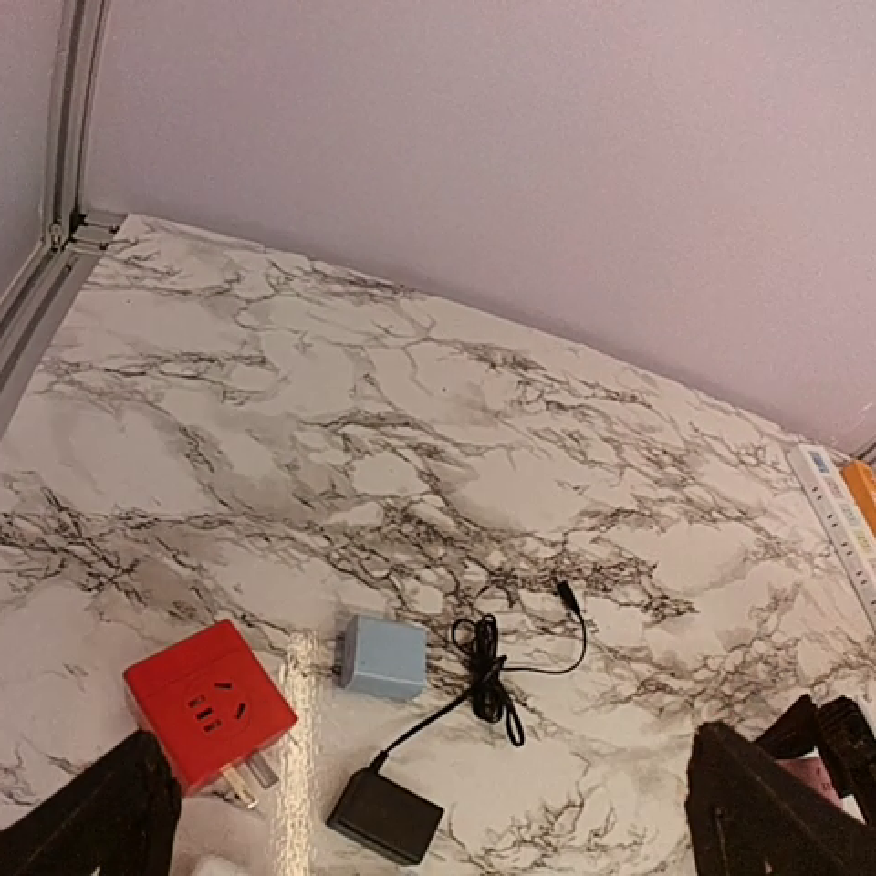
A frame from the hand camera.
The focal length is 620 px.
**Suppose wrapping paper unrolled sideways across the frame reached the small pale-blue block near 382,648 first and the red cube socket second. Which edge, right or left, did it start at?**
right

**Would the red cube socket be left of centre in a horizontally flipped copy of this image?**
no

